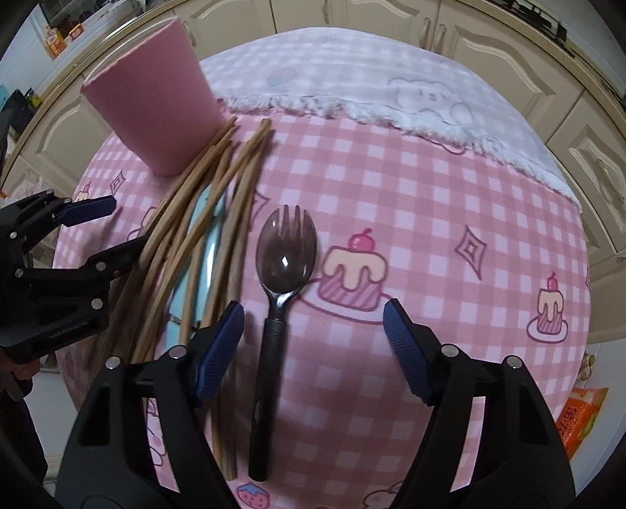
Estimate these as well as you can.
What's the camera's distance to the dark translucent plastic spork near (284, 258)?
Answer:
12.8 centimetres
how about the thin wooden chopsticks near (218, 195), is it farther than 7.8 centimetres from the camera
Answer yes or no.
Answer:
yes
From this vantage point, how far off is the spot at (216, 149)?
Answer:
16.2 centimetres
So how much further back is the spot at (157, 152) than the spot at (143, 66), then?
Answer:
6.1 centimetres
